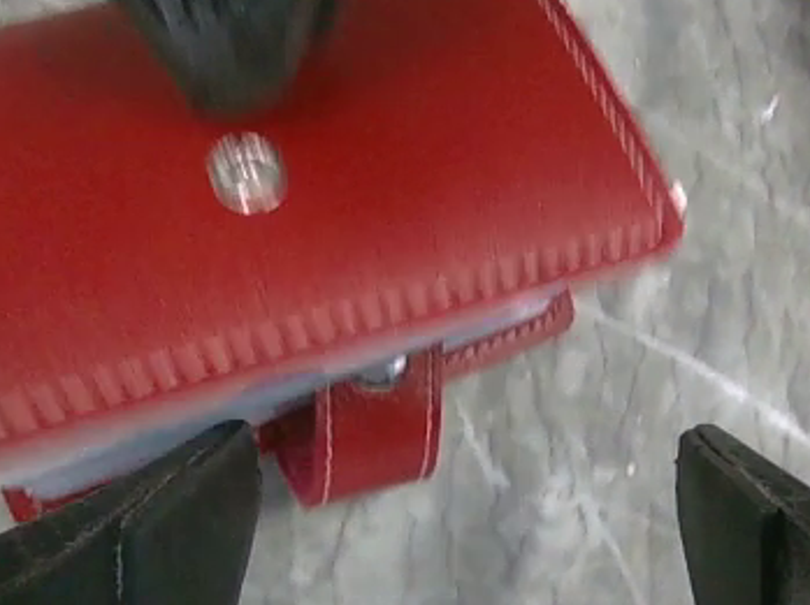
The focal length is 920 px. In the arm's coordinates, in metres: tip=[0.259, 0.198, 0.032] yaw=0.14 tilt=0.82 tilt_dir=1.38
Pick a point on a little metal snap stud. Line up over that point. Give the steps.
Little metal snap stud: at (247, 175)
Where the gripper would land: (439, 402)
Gap right in the image ≈ -0.038 m
Gap up in the image ≈ 0.040 m
Image right, in the arm's axes = (cos(yaw), sin(yaw)) = (cos(0.14), sin(0.14)) = (0.990, 0.140)
Image up, in the arm's axes = (-sin(yaw), cos(yaw)) = (-0.140, 0.990)
Move = gap right · image right + gap up · image up = -0.038 · (0.990, 0.140) + 0.040 · (-0.140, 0.990) = (-0.043, 0.034) m
Target = tip + move = (0.259, 0.198) + (-0.043, 0.034) = (0.216, 0.232) m
Length of the move = √((-0.043)² + 0.034²) = 0.055 m
Already lined up (within 0.02 m)? 0.055 ≥ 0.02, so no
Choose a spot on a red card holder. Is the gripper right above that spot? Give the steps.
Red card holder: at (31, 267)
Where the gripper would land: (439, 402)
Gap right in the image ≈ -0.062 m
Gap up in the image ≈ 0.029 m
Image right, in the arm's axes = (cos(yaw), sin(yaw)) = (cos(0.14), sin(0.14)) = (0.990, 0.140)
Image up, in the arm's axes = (-sin(yaw), cos(yaw)) = (-0.140, 0.990)
Move = gap right · image right + gap up · image up = -0.062 · (0.990, 0.140) + 0.029 · (-0.140, 0.990) = (-0.065, 0.020) m
Target = tip + move = (0.259, 0.198) + (-0.065, 0.020) = (0.194, 0.218) m
Length of the move = √((-0.065)² + 0.020²) = 0.068 m
Lined up (within 0.02 m)? 0.068 ≥ 0.02, so no
